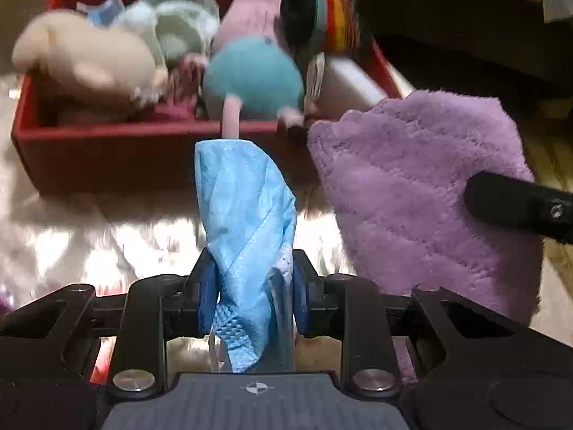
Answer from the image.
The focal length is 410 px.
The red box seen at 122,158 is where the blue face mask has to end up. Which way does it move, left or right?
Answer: left
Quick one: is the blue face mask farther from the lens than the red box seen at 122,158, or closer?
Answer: closer
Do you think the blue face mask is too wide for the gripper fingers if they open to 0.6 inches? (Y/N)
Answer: Y
